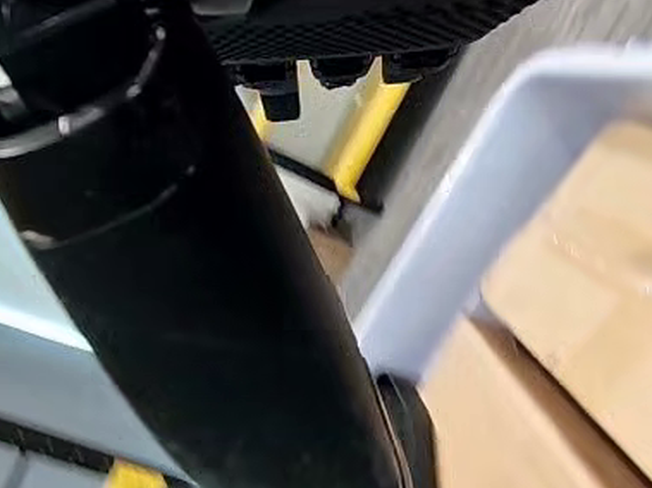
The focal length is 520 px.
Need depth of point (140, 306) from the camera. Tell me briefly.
Looking through the camera, point (140, 306) is about 0.059 m away.
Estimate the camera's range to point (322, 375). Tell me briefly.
Point (322, 375) sits 0.074 m from the camera.
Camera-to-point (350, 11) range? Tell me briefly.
Point (350, 11) appears at a camera distance of 0.067 m.
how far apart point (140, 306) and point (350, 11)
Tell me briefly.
The distance from point (140, 306) to point (350, 11) is 0.046 m.
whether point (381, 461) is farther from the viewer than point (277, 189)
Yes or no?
Yes
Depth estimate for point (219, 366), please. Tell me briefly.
The depth of point (219, 366) is 0.066 m.
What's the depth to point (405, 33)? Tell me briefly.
The picture puts point (405, 33) at a depth of 0.077 m.
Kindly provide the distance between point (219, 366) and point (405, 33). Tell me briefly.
The straight-line distance between point (219, 366) and point (405, 33) is 0.055 m.
